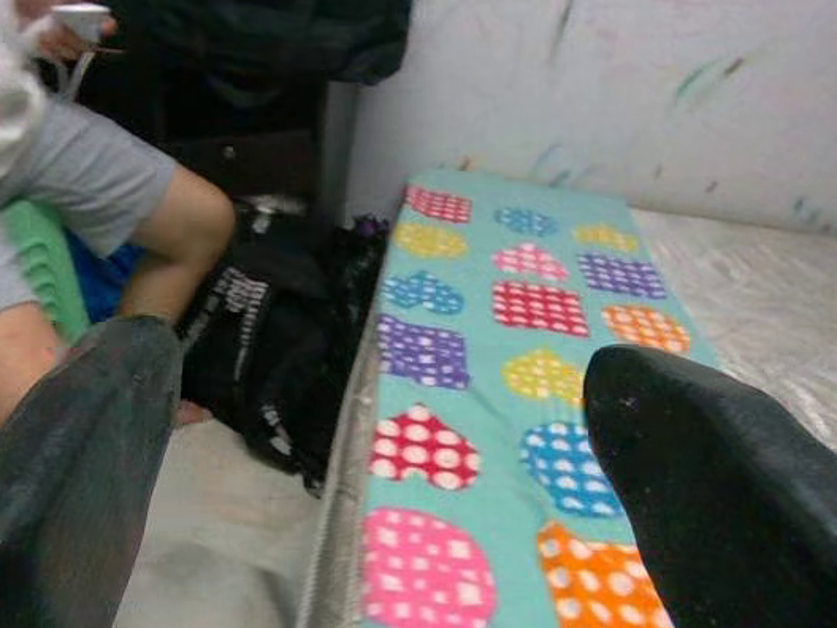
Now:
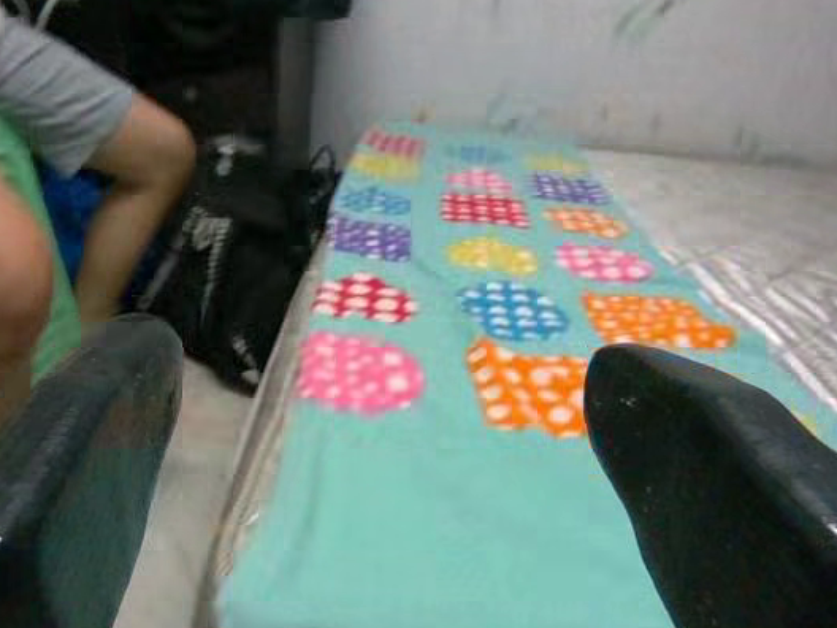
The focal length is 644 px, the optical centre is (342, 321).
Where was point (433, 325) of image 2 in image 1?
[498, 494]
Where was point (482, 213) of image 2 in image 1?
[538, 313]
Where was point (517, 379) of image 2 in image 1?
[595, 587]
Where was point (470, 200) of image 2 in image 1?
[523, 293]
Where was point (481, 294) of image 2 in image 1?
[544, 441]
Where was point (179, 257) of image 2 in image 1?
[211, 318]
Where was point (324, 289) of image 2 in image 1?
[380, 434]
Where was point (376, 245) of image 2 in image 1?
[430, 362]
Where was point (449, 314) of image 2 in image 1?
[514, 475]
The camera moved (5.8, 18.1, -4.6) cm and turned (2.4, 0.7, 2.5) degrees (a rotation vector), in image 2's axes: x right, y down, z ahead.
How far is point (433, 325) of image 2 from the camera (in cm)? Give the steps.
Same point in image 1: (498, 494)
Lens distortion: small
Without the rotation = (498, 494) rotated by (-2.4, -0.7, -2.5) degrees = (500, 516)
Disparity in y = 516 − 325 = 191 px
Pixels from centre = 516 − 321 = 195 px
Depth = (focal length × move down − pixels from centre × move ahead) / disparity = (644 × 18.1 − 195 × (-4.6)) / 191 = (11656.4 − (-897)) / 191 = 12553.4 / 191 = 65.7 cm
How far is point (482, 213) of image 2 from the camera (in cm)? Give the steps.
Same point in image 1: (538, 313)
Lens distortion: small
Without the rotation = (538, 313) rotated by (-2.4, -0.7, -2.5) degrees = (530, 332)
Disparity in y = 332 − 213 = 119 px
Pixels from centre = 332 − 321 = 11 px
Depth = (focal length × move down − pixels from centre × move ahead) / disparity = (644 × 18.1 − 11 × (-4.6)) / 119 = (11656.4 − (-50.6)) / 119 = 11707 / 119 = 98.4 cm
